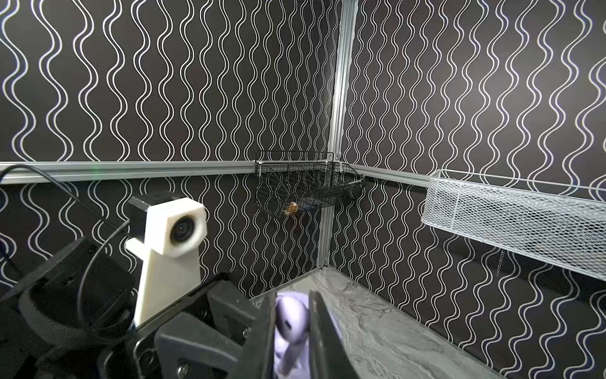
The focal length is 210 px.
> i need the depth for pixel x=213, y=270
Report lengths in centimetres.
62 centimetres
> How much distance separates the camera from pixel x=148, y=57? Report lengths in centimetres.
43 centimetres
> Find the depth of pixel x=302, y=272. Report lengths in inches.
35 inches
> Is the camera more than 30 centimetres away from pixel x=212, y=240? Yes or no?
yes
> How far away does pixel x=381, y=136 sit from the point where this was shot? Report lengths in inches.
28 inches
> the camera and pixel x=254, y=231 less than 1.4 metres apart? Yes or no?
yes
